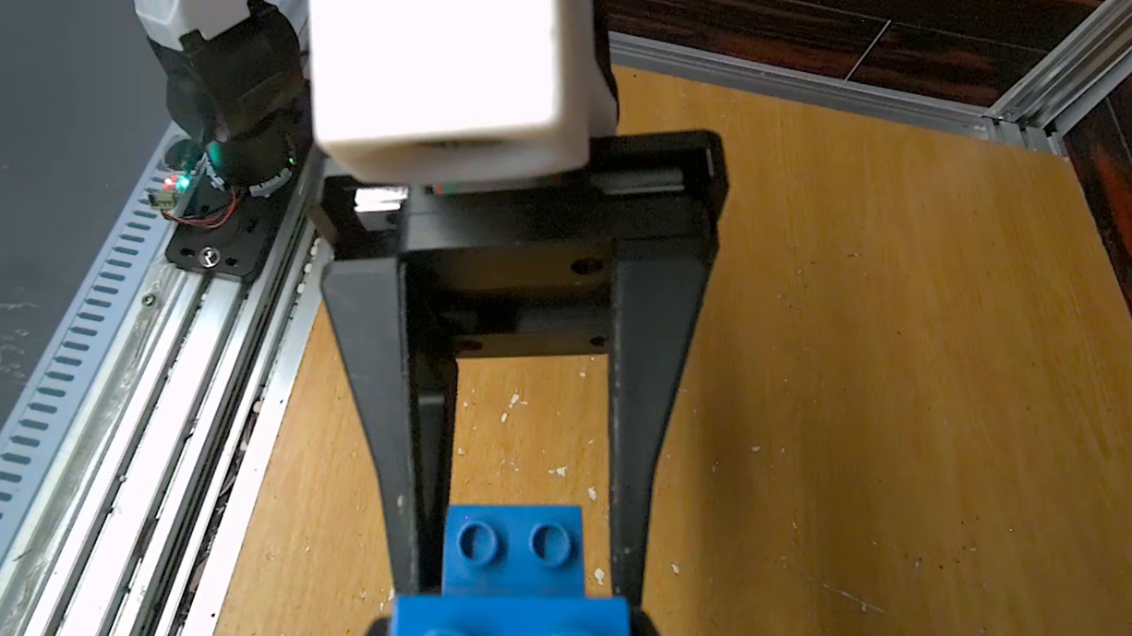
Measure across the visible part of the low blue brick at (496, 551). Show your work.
Actual span: about 2.2 cm
Opposite edges: (444, 551), (582, 551)
Apparent span = 582 - 444 = 138 px
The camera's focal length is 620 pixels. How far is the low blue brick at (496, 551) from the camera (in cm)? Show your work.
Depth = focal length * actual span / apparent span = 620 * 2.2 / 138 = 9.9 cm
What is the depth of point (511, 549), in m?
0.099
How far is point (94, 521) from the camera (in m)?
0.396
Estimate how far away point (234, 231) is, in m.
0.490
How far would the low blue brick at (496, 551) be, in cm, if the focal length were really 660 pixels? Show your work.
Depth = focal length * actual span / apparent span = 660 * 2.2 / 138 = 10.5 cm
